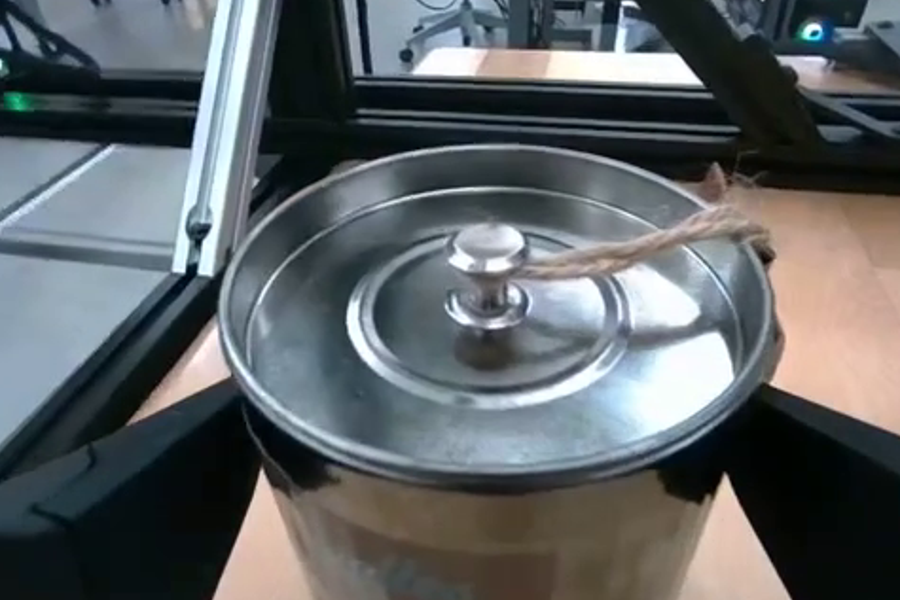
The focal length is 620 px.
How far laterally do the gripper fingers have to travel to be aligned with the metal can? Use a full sentence.
Answer:
The side-to-side move that centers the gripper on the metal can is 0.004 metres to the left.
